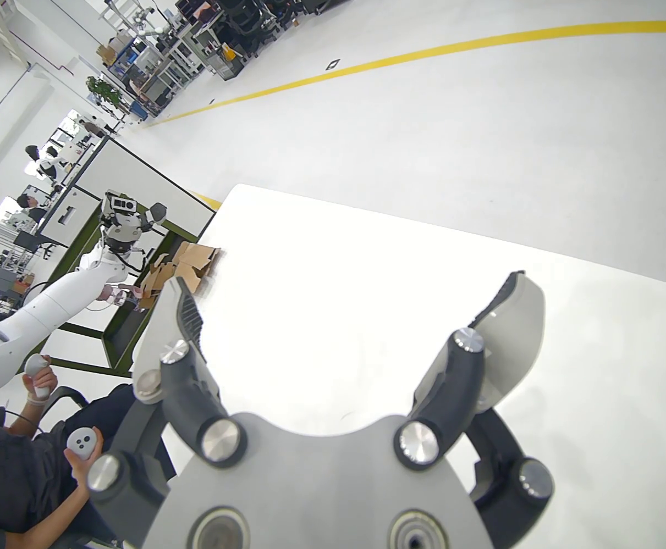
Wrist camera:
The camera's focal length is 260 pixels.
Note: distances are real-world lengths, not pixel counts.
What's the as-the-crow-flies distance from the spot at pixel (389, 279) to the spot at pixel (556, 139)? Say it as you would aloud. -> one hundred fourteen centimetres
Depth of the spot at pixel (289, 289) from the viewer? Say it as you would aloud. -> fifty-one centimetres
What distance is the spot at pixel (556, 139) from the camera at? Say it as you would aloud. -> ninety-six centimetres
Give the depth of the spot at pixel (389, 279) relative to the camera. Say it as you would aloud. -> forty-one centimetres
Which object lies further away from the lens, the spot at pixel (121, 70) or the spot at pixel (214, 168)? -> the spot at pixel (121, 70)
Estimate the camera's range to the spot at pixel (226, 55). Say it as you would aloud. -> three hundred twenty-six centimetres
